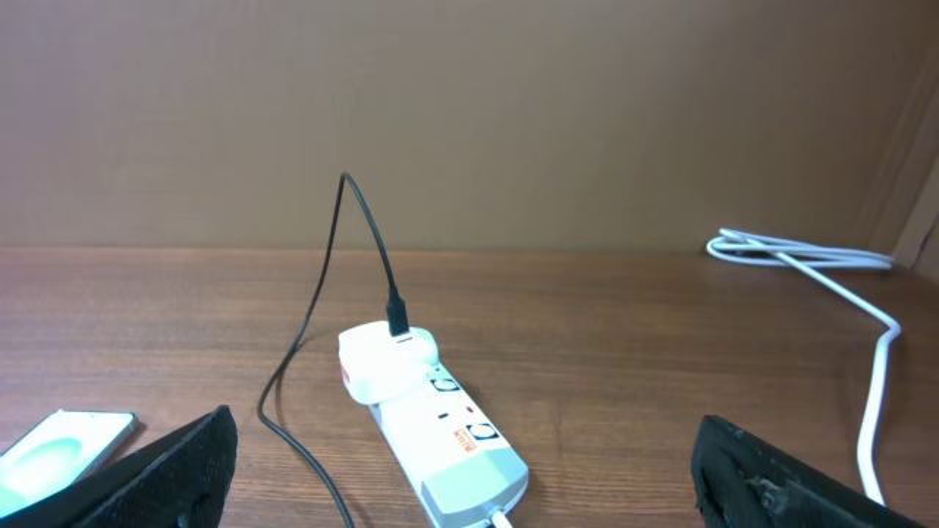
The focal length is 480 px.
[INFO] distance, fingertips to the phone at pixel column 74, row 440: 36.8 centimetres
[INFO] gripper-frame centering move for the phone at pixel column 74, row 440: left 27.2 centimetres, down 17.7 centimetres
